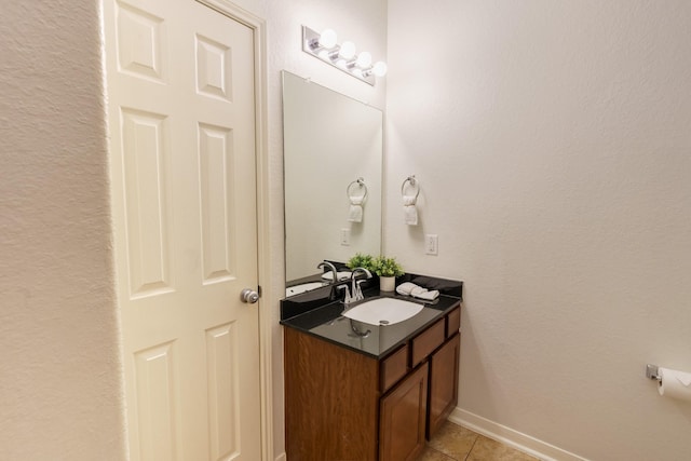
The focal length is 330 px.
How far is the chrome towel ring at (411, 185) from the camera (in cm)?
214.1
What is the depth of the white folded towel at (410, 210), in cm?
209.8
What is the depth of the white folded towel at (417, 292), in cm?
203.0
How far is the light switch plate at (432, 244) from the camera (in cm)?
209.4
